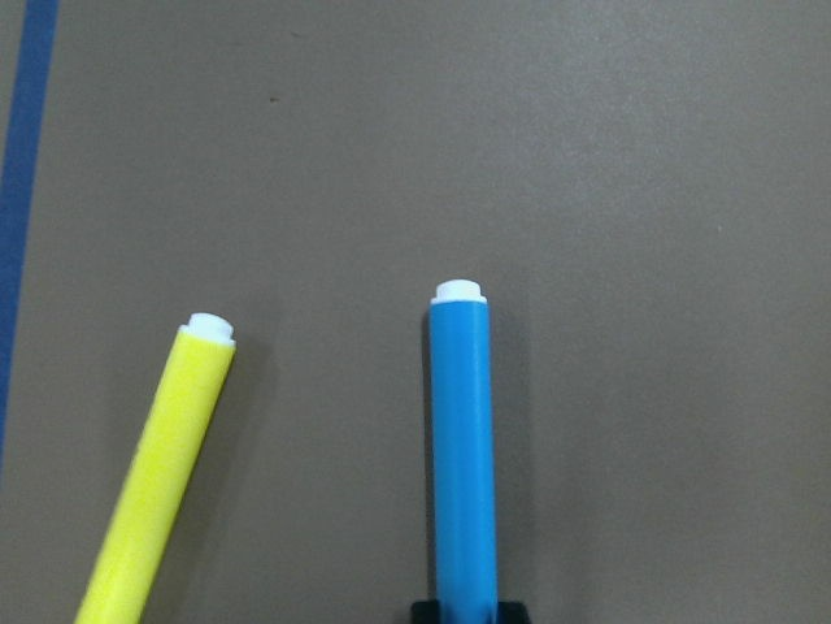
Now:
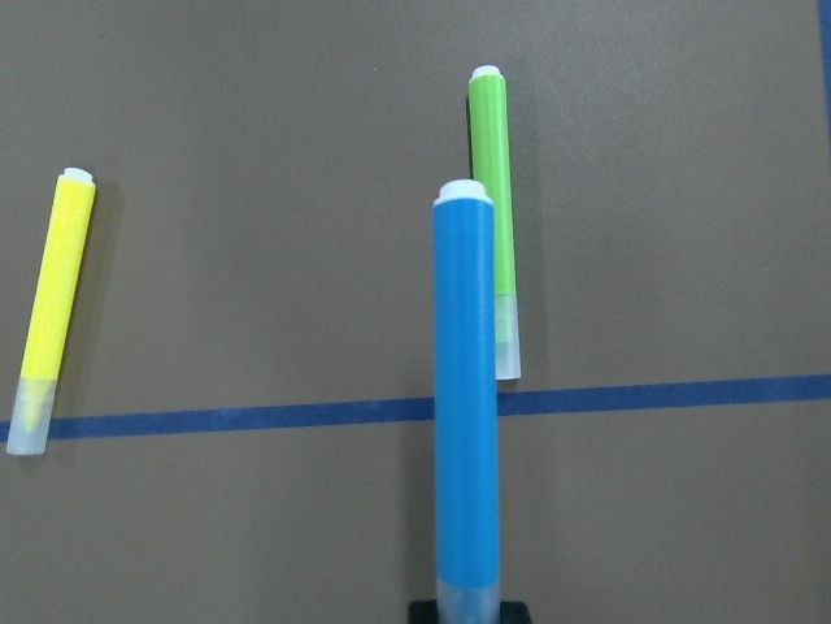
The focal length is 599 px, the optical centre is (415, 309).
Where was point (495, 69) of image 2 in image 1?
out of view
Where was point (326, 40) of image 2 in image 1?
[647, 174]
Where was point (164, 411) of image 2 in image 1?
out of view
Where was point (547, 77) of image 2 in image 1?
out of view
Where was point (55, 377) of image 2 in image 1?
out of view
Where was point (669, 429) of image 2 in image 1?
out of view
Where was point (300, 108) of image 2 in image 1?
[595, 273]
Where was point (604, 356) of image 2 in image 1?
out of view
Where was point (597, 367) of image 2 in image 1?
out of view
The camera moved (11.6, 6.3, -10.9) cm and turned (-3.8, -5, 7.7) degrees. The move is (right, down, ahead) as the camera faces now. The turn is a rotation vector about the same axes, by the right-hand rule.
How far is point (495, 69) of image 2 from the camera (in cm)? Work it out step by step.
Match in image 1: out of view, so can't triangulate
Estimated depth ≈ 25.4 cm
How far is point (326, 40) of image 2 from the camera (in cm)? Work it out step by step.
Match in image 1: (647, 174)
Lens distortion: small
Corrected for the turn = (647, 174) rotated by (3.8, 5, -7.7) degrees = (690, 90)
Parallax in x = 690 − 326 = 364 px
Pixels from centre = 690 − 415 = 275 px
Depth = (focal length × move right − pixels from centre × move ahead) ÷ parallax = (599 × 11.6 − 275 × (-10.9)) ÷ 364 = (6948.4 − (-2997.5)) ÷ 364 = 9945.9 ÷ 364 = 27.3 cm
